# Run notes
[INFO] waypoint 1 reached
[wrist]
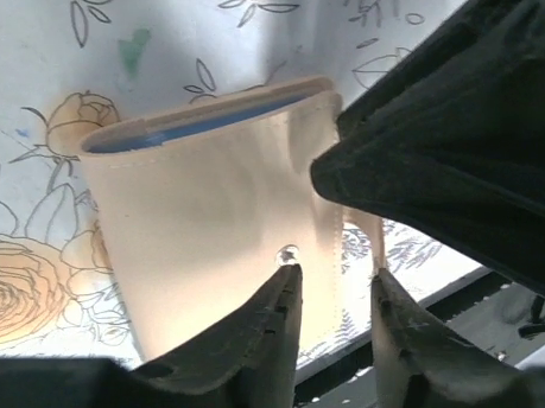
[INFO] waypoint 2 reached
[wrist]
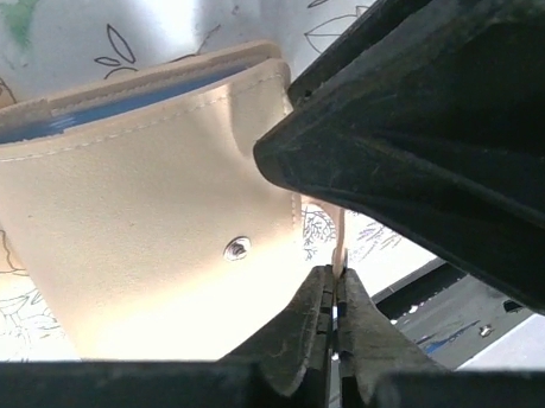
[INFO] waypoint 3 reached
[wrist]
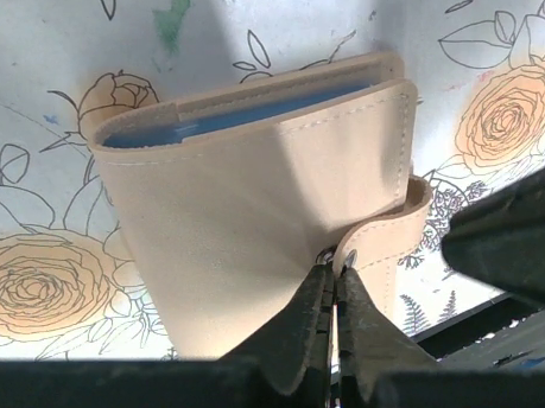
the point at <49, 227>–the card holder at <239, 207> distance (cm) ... 4.8
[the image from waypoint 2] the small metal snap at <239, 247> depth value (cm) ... 15.6
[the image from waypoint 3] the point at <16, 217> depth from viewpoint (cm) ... 12.8
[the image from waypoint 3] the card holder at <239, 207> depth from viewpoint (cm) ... 12.2
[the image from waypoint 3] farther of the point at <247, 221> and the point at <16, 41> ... point at <247, 221>
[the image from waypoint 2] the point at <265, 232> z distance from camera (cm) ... 15.9
